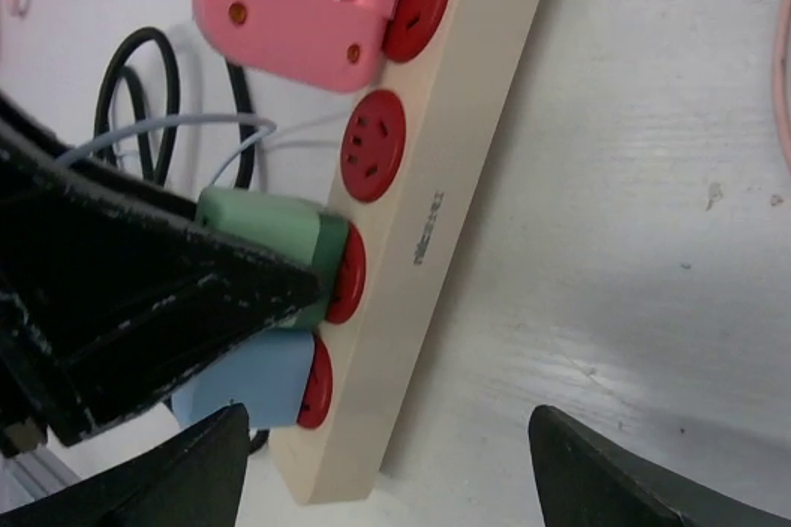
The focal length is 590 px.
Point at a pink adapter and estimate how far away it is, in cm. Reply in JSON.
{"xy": [313, 33], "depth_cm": 16.6}
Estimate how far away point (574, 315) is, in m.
0.192
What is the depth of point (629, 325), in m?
0.180
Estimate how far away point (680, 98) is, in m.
0.163
